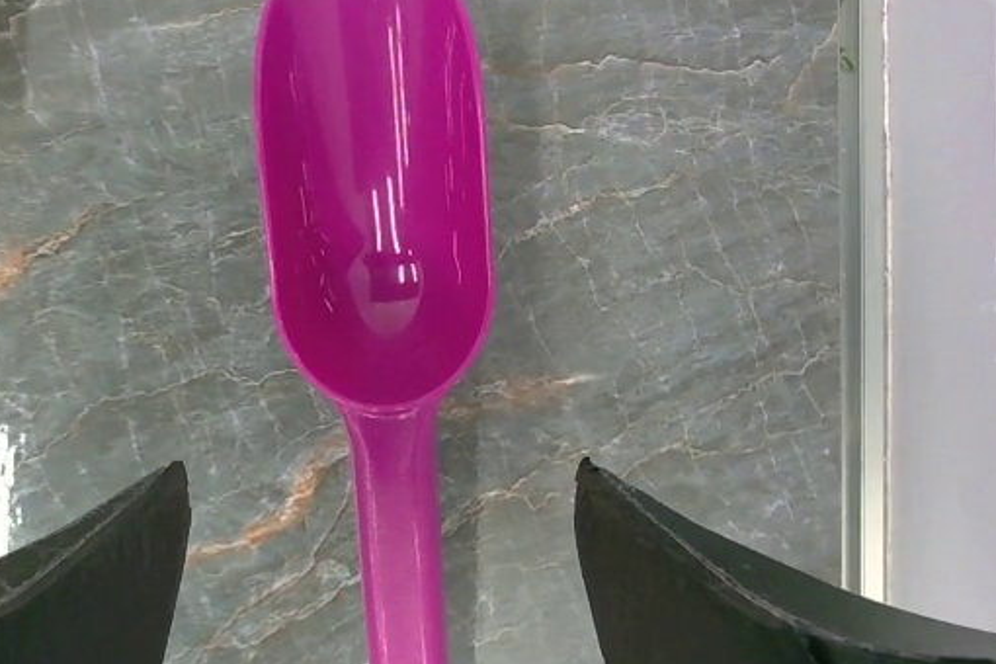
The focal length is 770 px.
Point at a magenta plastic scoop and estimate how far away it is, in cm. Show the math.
Position in the image: (370, 98)
Edge pixels: (291, 355), (480, 343)
Span in the image = √((480 - 291)² + (355 - 343)²) = 189 px
Real span ≈ 4.9 cm
Distance = focal length × real span / span in the image = 770 × 4.9 / 189 = 20.0 cm
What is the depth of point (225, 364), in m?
0.235
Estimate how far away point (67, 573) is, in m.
0.096
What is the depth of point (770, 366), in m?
0.248
